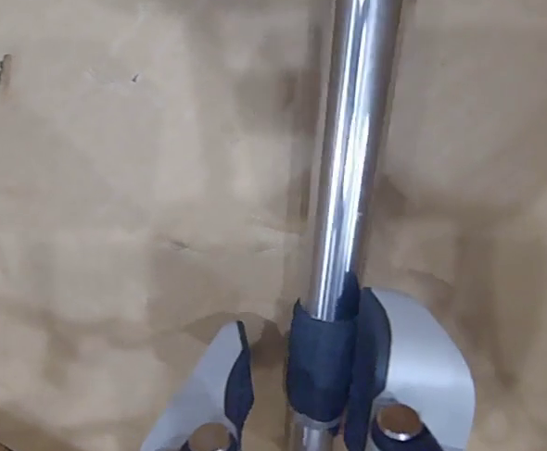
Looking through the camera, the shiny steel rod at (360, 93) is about 9.6 centimeters away.
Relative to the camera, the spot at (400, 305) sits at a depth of 10.0 centimeters.
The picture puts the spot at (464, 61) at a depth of 10.1 centimeters.
